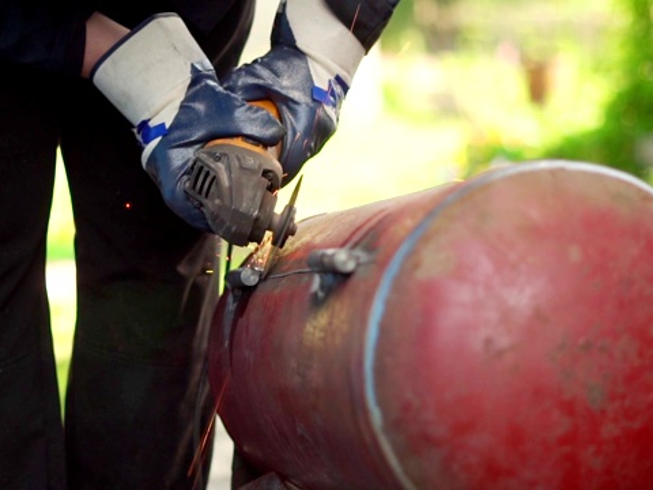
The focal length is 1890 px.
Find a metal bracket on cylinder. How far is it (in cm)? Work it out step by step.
Pixel: (336, 260)
Edge pixels: (306, 262), (366, 257)
Size in the image = sqrt((366 - 306)**2 + (262 - 257)**2) = 60 px
Real size ~ 5.3 cm
Depth = focal length * real size / size in the image = 1890 * 5.3 / 60 = 166.9 cm
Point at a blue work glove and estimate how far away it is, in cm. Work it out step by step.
Pixel: (176, 104)
Edge pixels: (132, 30), (208, 229)
Size in the image = sqrt((208 - 132)**2 + (229 - 30)**2) = 213 px
Real size ~ 21.5 cm
Depth = focal length * real size / size in the image = 1890 * 21.5 / 213 = 190.8 cm
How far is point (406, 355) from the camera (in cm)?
158.8
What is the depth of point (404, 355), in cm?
158.9
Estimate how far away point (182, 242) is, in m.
2.146
